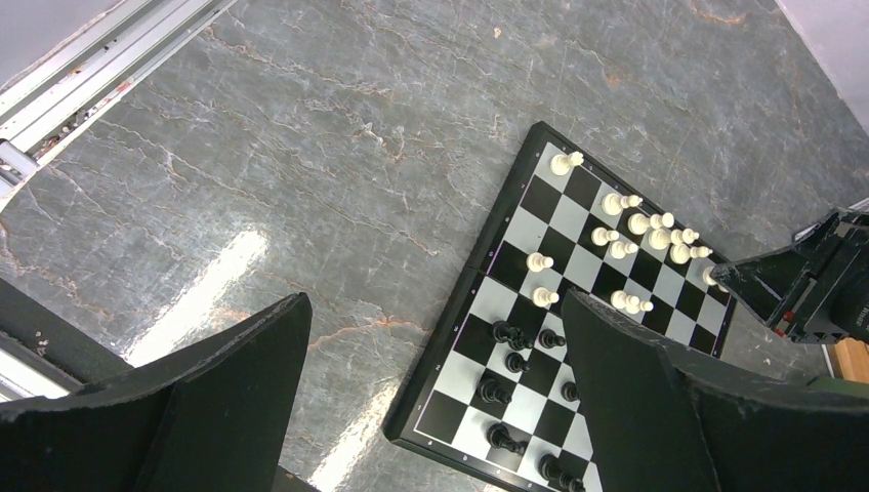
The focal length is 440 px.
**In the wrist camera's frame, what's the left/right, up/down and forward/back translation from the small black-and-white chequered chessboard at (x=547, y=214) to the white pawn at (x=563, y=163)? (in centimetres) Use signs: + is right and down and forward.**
+1.4, -4.4, +0.4

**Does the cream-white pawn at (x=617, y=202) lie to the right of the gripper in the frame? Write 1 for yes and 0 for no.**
1

